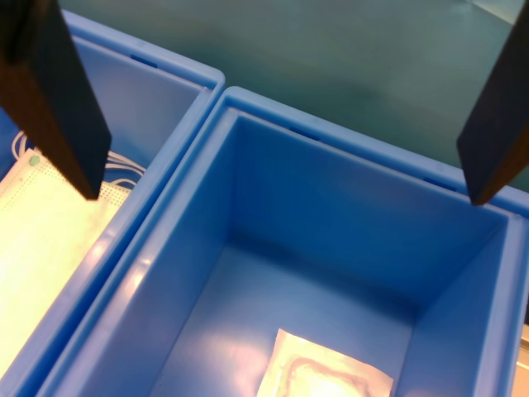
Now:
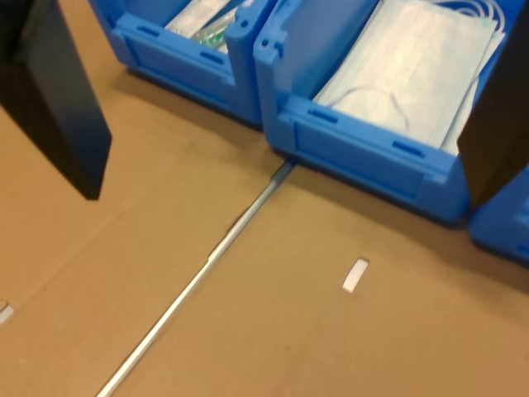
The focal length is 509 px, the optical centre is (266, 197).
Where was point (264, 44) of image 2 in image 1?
out of view
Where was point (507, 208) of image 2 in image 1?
out of view
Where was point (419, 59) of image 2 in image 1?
[31, 271]
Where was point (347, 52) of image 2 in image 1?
out of view
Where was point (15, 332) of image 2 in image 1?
out of view
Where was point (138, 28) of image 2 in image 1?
out of view
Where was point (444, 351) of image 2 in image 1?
out of view
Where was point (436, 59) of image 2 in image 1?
[55, 269]
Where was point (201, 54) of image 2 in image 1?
out of view
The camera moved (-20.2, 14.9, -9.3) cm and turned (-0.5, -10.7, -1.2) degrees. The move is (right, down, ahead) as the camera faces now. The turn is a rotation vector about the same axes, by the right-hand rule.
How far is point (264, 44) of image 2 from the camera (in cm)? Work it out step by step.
In image 1: out of view, so can't triangulate
Estimated depth: about 30.7 cm
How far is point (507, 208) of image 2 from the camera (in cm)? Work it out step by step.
In image 1: out of view, so can't triangulate
Estimated depth: about 28.6 cm
